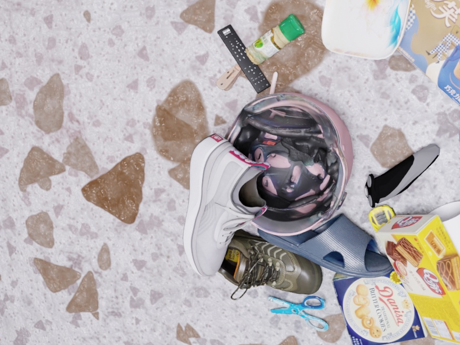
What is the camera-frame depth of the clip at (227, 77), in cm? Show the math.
Edge pixels: (239, 66), (219, 88)
Actual size across the view ≈ 5.7 cm
Size in the image = √((239 − 219)² + (88 − 66)²) = 30 px
Focal length ≈ 520 px
Distance from the camera = focal length × actual size / size in the image = 520 × 5.7 / 30 = 98.8 cm
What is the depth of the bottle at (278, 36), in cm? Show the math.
Edge pixels: (249, 58), (300, 21)
Actual size across the view ≈ 11.6 cm
Size in the image = √((300 − 249)² + (58 − 21)²) = 63 px
Distance from the camera = focal length × actual size / size in the image = 520 × 11.6 / 63 = 95.7 cm
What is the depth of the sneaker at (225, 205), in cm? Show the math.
Edge pixels: (218, 134), (204, 276)
Actual size across the view ≈ 23.9 cm
Size in the image = √((218 − 204)² + (276 − 134)²) = 143 px
Distance from the camera = focal length × actual size / size in the image = 520 × 23.9 / 143 = 86.9 cm
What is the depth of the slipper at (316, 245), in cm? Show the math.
Edge pixels: (258, 229), (391, 270)
Actual size across the view ≈ 25.7 cm
Size in the image = √((391 − 258)² + (270 − 229)²) = 139 px
Distance from the camera = focal length × actual size / size in the image = 520 × 25.7 / 139 = 96.1 cm
